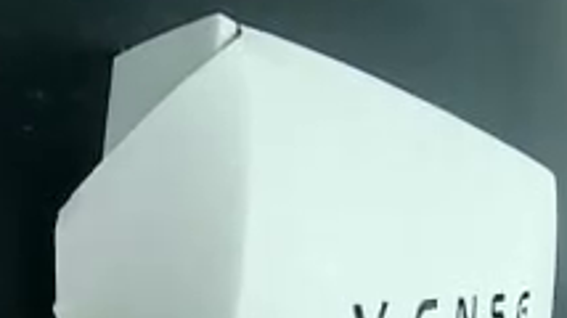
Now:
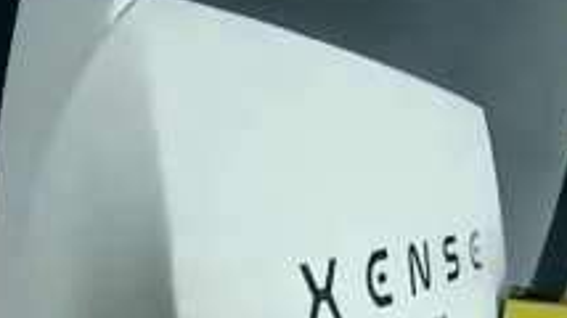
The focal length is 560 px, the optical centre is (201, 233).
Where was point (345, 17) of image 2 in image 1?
[405, 60]
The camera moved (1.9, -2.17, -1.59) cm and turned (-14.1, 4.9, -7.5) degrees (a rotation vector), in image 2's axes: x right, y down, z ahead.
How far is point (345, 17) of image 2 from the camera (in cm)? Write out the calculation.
Match in image 1: (405, 60)
Lens distortion: too large to triangulate
Depth ≈ 20.6 cm
